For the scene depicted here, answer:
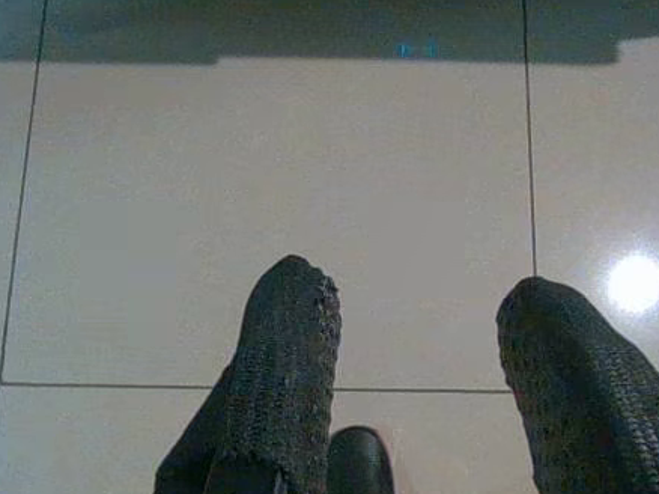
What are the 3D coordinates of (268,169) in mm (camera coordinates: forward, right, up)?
(708, -68, 87)

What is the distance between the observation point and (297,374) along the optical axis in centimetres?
7.5

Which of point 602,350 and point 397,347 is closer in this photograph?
point 602,350

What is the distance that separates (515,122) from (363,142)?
17.6 centimetres

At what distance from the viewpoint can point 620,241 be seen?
674mm

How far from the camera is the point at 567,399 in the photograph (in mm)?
73

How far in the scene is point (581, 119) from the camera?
70.4cm

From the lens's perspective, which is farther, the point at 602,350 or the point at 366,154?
the point at 366,154

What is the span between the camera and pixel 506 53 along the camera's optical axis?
27.78 inches

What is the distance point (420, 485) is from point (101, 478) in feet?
1.085

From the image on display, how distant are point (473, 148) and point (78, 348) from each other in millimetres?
487

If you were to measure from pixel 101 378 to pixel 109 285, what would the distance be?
102 millimetres

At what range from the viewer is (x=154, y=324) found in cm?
67.6

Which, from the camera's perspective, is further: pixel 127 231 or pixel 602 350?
pixel 127 231

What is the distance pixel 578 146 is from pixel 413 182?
0.199 m

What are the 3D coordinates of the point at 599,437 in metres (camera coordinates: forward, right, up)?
(0.066, 0.030, -0.021)

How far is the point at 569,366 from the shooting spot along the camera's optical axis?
2.91 inches

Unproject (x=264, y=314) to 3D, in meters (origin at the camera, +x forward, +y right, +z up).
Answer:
(0.085, -0.009, -0.009)

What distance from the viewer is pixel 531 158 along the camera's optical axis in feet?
2.276

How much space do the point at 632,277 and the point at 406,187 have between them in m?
0.272

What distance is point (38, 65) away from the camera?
740 mm
